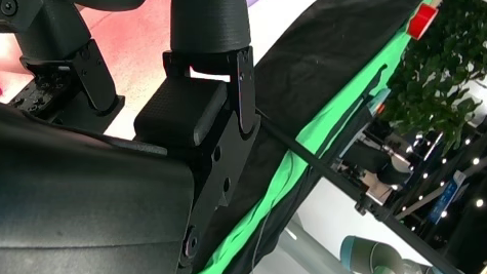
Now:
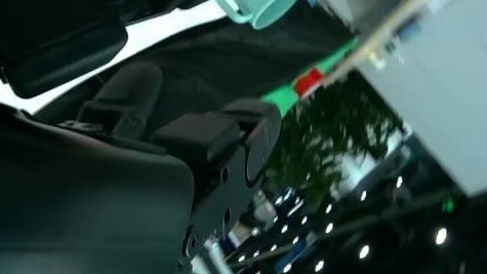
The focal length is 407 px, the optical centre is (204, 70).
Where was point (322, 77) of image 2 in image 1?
[434, 10]
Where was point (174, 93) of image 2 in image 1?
[297, 77]
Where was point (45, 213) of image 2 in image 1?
on the gripper
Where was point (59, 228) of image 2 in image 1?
on the gripper
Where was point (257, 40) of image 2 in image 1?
out of view
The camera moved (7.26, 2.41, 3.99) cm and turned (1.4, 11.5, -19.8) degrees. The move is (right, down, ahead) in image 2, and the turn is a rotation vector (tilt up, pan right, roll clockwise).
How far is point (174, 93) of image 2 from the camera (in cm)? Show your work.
Same point in image 1: (297, 77)
Lens distortion: small
Without the rotation = (297, 77) rotated by (-1.4, -11.5, 19.8) degrees = (206, 103)
Disparity in x = 206 - 174 = 32 px
Pixels from centre = 206 - 204 = 2 px
Depth = (focal length * move right - pixels from centre * move ahead) / disparity = (407 * 7.26 - 2 * 3.99) / 32 = (2954.82 - 7.98) / 32 = 2946.84 / 32 = 92.1 cm
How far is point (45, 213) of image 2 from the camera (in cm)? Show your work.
Same point in image 1: it moves with the camera, so can't triangulate
Depth by eye ~ 5.9 cm
